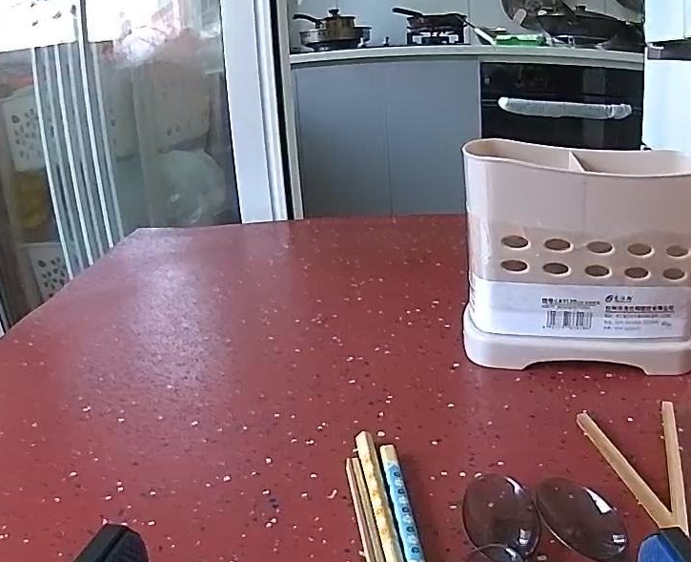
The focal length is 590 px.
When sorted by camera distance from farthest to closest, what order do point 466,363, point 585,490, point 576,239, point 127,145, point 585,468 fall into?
point 127,145
point 466,363
point 576,239
point 585,468
point 585,490

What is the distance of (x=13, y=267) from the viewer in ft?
3.396

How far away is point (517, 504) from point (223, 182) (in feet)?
2.323

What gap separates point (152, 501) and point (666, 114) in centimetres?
129.3

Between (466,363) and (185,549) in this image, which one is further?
(466,363)

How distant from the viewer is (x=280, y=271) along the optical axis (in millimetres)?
562

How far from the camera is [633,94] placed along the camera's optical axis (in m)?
1.827

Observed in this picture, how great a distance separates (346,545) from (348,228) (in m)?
0.479

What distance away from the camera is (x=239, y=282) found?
1.771ft

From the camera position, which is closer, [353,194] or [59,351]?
[59,351]

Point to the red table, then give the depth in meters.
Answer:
(213, 377), 0.381 meters

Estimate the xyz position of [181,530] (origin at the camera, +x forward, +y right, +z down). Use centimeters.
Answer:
(24.7, -7.8, 11.3)

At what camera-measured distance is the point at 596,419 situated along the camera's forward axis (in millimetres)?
298

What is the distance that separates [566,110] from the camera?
1.880m

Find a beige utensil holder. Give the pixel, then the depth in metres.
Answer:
[587,252], 0.318 metres

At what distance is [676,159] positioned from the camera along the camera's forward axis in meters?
0.344

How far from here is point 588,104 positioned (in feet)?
6.096

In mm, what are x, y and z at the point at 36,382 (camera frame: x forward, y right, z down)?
(399, -236, 69)

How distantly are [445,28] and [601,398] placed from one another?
85.27 inches
